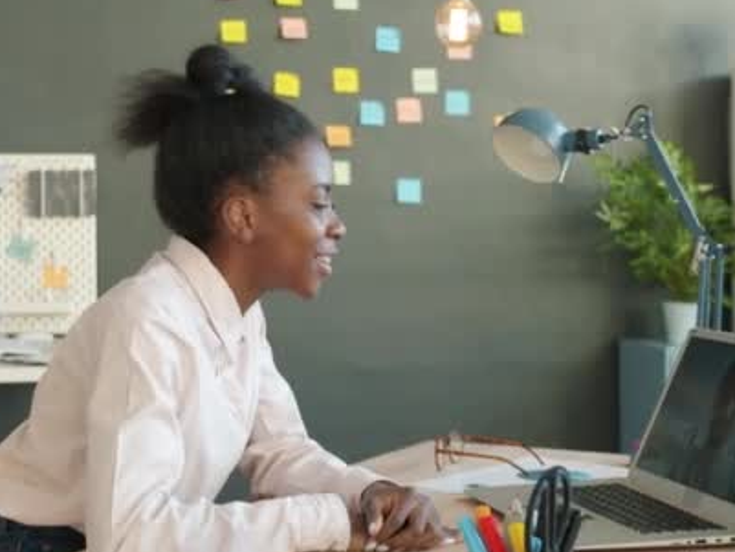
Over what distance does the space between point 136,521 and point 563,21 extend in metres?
3.60

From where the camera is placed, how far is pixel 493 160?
469cm

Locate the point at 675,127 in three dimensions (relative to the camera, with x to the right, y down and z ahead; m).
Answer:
(1.06, -0.51, 4.78)

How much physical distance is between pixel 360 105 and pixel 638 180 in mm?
945

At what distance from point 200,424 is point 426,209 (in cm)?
312

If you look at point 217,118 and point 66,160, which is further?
point 66,160

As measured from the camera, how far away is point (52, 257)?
440cm

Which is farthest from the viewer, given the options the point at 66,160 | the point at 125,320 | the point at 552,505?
the point at 66,160

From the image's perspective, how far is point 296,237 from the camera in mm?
1751

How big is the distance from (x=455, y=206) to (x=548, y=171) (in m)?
2.61

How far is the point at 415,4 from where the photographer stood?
182 inches

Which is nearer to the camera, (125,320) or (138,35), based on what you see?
(125,320)

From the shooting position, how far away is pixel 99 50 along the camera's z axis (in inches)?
175

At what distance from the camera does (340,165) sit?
181 inches

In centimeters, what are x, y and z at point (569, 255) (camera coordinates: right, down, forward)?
(69, -7, 470)

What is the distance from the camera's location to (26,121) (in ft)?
14.4

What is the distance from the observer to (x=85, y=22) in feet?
14.5

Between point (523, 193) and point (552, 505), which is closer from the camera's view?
point (552, 505)

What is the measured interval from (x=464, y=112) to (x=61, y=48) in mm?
1355

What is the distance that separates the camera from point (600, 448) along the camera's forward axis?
15.6 feet

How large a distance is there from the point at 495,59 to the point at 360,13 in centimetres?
49

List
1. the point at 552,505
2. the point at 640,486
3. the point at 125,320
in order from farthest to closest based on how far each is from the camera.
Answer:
the point at 640,486 → the point at 125,320 → the point at 552,505

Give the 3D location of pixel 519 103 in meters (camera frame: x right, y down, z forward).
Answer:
(0.52, -0.59, 4.68)
